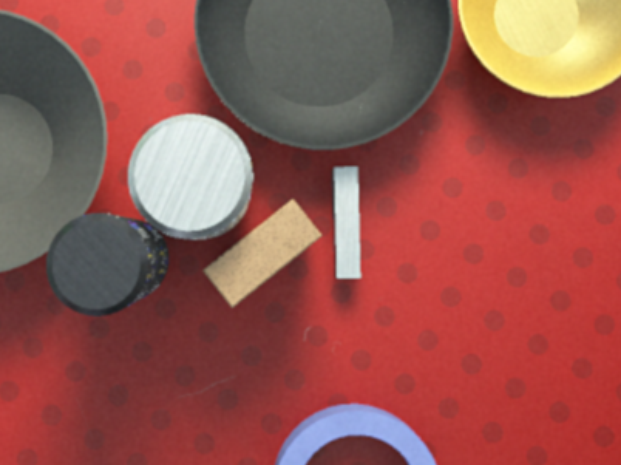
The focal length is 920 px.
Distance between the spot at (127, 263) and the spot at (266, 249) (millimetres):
82
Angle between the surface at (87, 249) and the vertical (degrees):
90
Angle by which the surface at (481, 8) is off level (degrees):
39
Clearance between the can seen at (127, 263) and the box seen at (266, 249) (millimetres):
26
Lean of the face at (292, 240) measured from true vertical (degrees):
90
